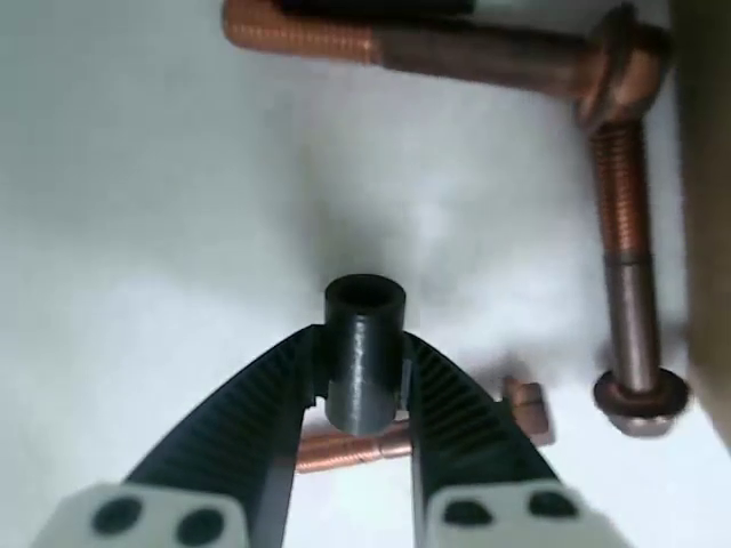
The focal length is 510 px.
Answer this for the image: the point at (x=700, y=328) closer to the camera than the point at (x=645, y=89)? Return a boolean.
false

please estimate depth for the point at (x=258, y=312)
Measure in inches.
Its depth is about 5.3 in.

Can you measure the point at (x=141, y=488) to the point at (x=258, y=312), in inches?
Close to 2.4 in.

